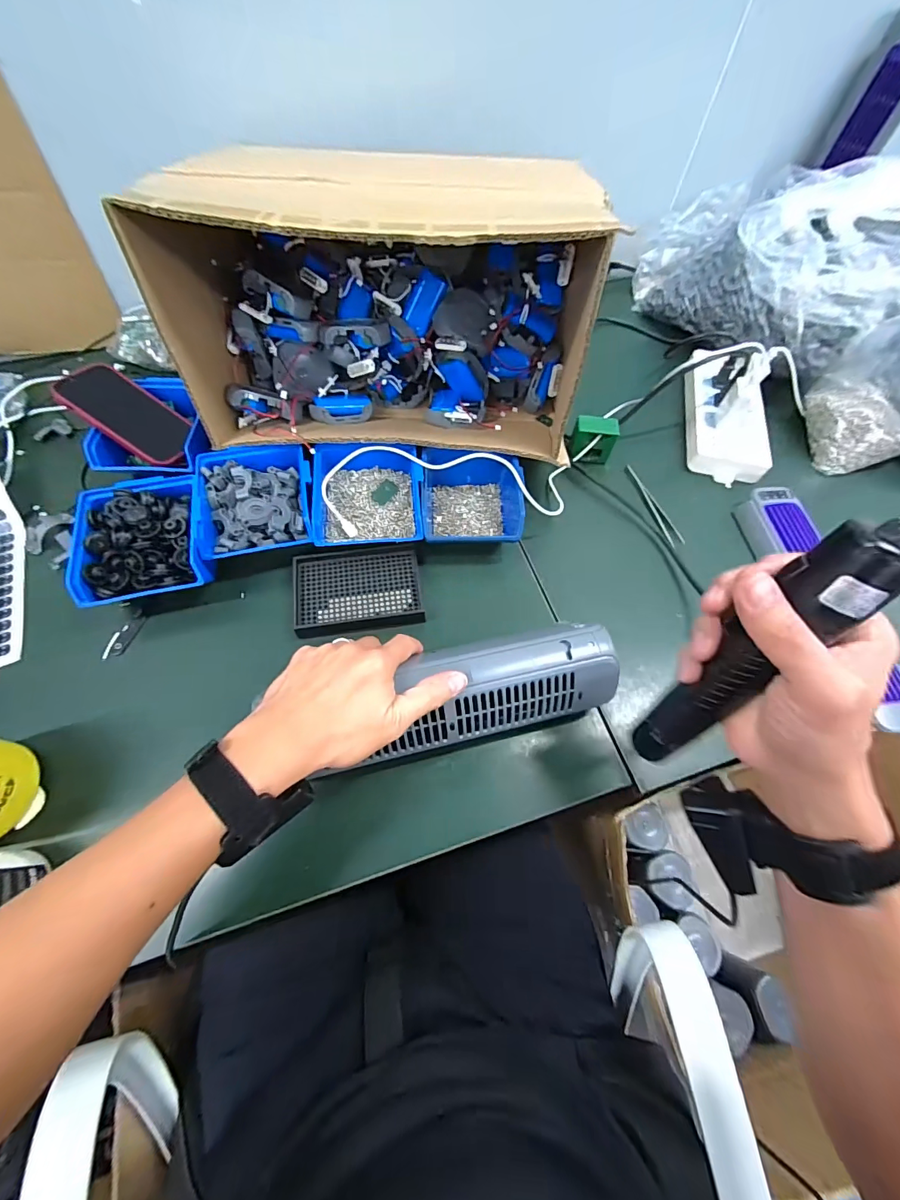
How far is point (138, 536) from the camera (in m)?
0.421
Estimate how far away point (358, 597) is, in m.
0.461
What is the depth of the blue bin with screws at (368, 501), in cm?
49.6
